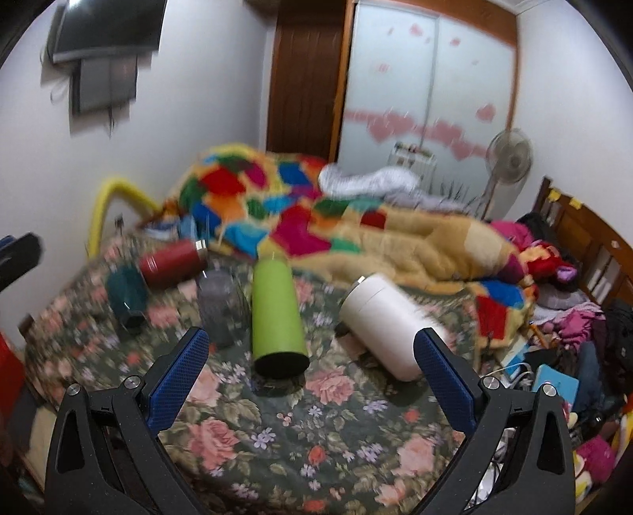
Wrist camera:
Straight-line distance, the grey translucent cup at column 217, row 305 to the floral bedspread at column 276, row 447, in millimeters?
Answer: That's roughly 179mm.
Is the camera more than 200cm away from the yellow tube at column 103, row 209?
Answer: no
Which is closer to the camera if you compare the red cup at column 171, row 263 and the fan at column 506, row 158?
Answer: The red cup sits closer.
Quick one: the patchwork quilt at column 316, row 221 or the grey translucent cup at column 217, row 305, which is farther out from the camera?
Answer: It's the patchwork quilt.
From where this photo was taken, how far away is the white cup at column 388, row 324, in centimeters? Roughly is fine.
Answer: About 26cm from the camera.
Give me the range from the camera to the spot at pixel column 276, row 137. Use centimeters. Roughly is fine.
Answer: Around 260cm.
